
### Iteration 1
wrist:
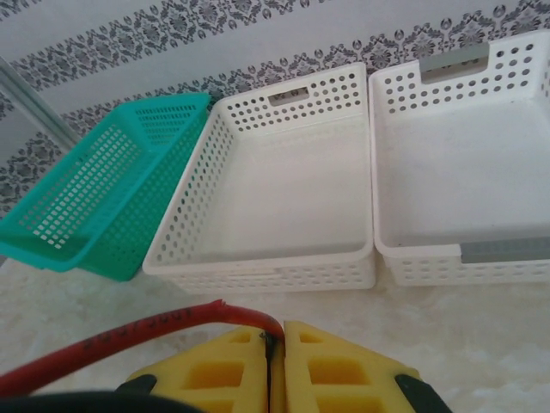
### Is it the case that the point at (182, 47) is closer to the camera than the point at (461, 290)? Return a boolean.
false


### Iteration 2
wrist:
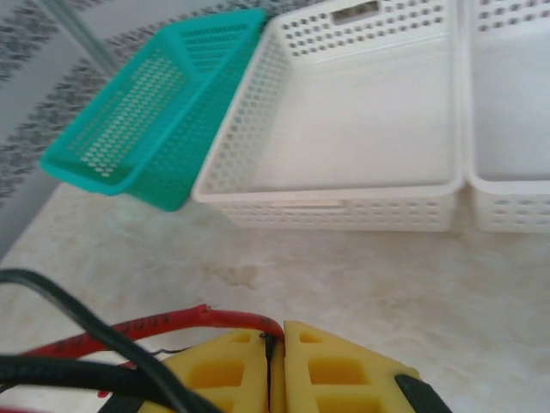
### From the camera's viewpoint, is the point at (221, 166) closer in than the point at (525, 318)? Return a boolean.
false

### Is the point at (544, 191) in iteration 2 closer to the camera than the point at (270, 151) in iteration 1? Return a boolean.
true


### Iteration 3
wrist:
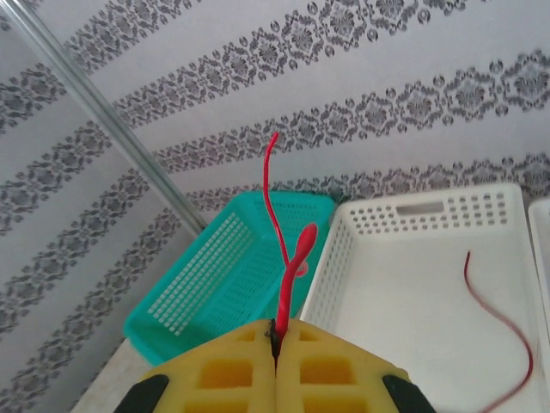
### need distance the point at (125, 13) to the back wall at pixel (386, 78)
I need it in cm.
43.6

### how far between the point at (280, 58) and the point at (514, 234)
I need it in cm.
40.7

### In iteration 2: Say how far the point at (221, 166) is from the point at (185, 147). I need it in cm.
8.5

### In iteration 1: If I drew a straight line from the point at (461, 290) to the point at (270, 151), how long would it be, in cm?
35.2

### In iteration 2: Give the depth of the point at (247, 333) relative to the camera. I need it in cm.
8.3

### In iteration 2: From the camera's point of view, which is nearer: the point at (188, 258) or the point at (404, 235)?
point at (404, 235)

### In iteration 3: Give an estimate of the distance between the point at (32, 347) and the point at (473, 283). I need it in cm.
77.9

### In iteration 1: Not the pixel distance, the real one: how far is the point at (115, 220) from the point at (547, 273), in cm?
45.9

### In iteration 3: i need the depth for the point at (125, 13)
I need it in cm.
55.1

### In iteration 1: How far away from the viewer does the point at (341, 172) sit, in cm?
47.3

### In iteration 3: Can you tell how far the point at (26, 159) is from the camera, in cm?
64.8

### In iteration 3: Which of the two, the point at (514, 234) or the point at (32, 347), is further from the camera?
point at (32, 347)

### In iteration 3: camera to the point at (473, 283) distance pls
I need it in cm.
44.1

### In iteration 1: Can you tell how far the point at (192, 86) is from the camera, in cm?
63.7

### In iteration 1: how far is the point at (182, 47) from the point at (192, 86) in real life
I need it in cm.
7.5

